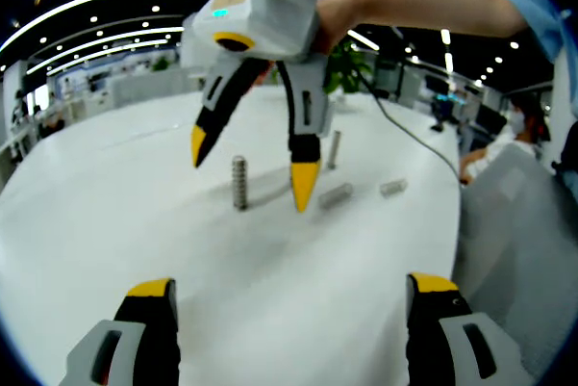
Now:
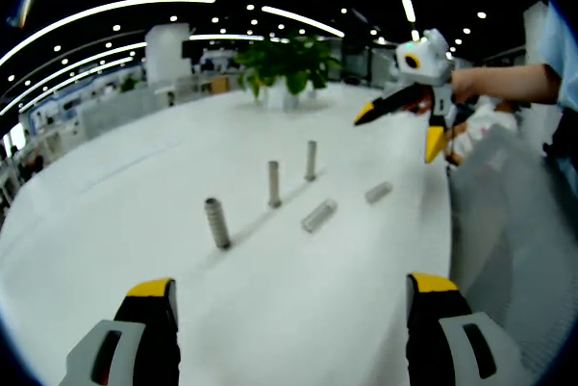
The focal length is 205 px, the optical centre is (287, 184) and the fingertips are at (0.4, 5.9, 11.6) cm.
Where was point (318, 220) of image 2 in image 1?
[335, 201]
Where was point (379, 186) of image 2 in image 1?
[395, 182]
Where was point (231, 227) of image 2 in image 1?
[251, 192]
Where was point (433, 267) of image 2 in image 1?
[436, 267]
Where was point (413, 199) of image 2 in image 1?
[425, 199]
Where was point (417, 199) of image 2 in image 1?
[429, 200]
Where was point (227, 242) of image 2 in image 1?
[245, 204]
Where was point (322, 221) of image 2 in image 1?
[338, 203]
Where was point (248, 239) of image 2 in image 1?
[265, 205]
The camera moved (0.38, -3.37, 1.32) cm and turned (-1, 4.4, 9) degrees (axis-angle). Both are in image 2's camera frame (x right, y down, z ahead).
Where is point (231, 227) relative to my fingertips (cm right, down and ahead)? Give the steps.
Same point in image 1: (251, 192)
Lens distortion: too large to triangulate
Depth by eye ≈ 21.8 cm
Right of the camera ≈ -6.2 cm
Down from the camera ≈ 4.8 cm
Offset = (right, down, depth) - fingertips = (-6.2, 4.8, 21.8) - (0.4, 5.9, 11.6) = (-6.6, -1.1, 10.2) cm
Between the fingers? no
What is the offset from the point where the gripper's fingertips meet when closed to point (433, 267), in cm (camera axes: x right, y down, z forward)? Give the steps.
Same point in image 1: (436, 267)
Lens distortion: too large to triangulate
Depth by eye ≈ 16.1 cm
Right of the camera ≈ 15.2 cm
Down from the camera ≈ 8.6 cm
Offset = (right, down, depth) - fingertips = (15.2, 8.6, 16.1) - (0.4, 5.9, 11.6) = (14.8, 2.7, 4.5) cm
Between the fingers? no
